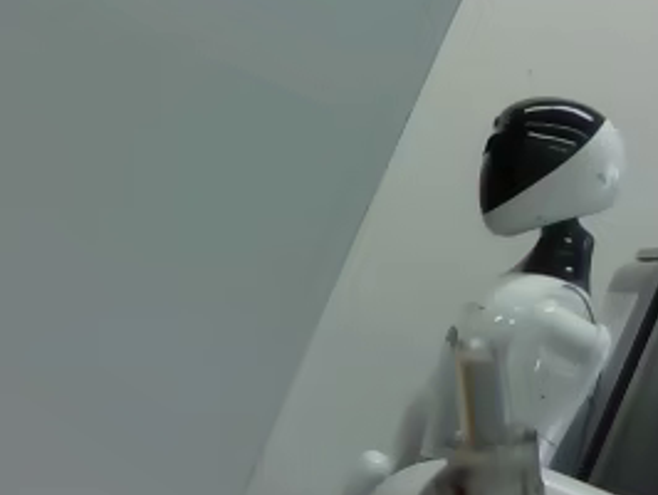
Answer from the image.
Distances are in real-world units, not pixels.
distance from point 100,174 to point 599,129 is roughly 4.5 feet
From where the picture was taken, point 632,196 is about 9.5 feet away.
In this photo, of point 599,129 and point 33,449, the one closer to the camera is point 33,449.
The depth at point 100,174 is 2.7 feet.
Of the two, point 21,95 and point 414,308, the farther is point 414,308.
